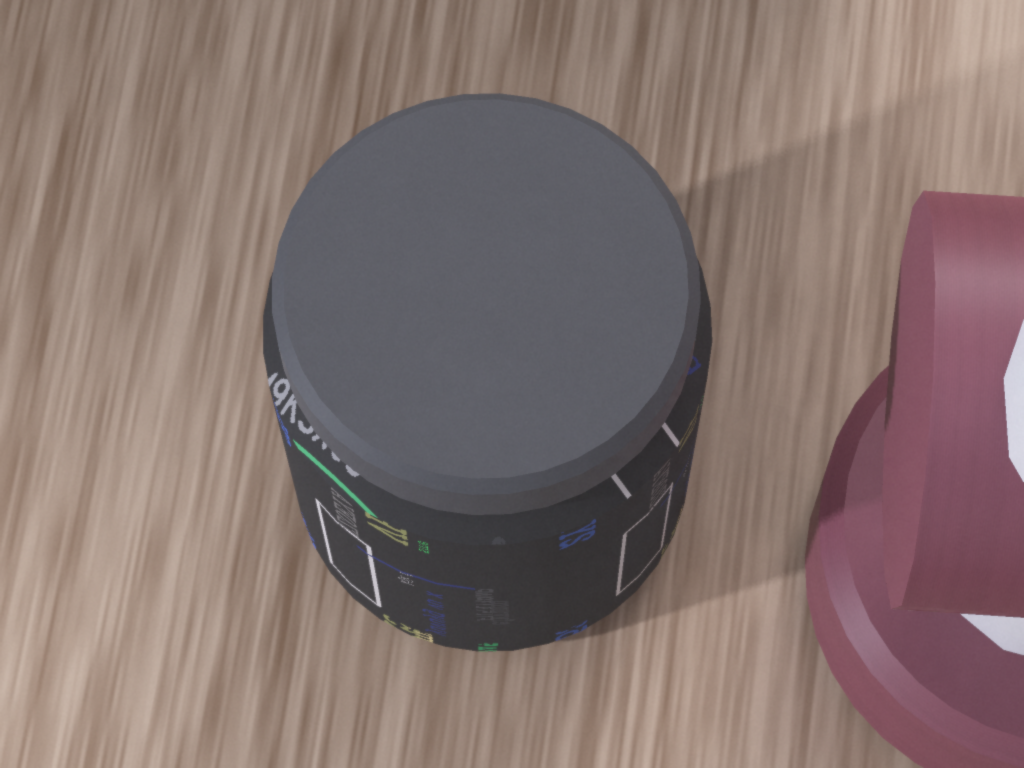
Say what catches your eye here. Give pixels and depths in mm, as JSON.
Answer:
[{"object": "jar", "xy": [488, 368], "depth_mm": 458}]

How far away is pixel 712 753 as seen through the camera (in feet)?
1.760

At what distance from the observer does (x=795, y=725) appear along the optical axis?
1.765 feet

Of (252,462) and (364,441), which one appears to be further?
(252,462)

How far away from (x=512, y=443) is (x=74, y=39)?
0.569 feet

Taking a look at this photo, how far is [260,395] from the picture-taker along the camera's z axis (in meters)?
0.559

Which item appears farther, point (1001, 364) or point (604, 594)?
point (604, 594)

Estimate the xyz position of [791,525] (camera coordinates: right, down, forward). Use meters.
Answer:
(0.052, 0.026, 0.550)

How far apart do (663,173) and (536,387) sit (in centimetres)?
12.6

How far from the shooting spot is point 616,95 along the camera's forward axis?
22.78 inches

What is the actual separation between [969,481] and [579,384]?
6.5 centimetres

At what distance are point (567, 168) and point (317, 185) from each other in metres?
0.040

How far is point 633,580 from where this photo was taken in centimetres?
53.0

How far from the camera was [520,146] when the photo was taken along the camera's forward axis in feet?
1.541

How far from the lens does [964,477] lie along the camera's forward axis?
426 millimetres

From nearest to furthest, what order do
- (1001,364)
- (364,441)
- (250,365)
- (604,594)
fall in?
(1001,364) → (364,441) → (604,594) → (250,365)

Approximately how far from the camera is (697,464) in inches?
21.82

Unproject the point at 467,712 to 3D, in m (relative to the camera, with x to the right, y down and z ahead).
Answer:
(-0.008, 0.060, 0.539)
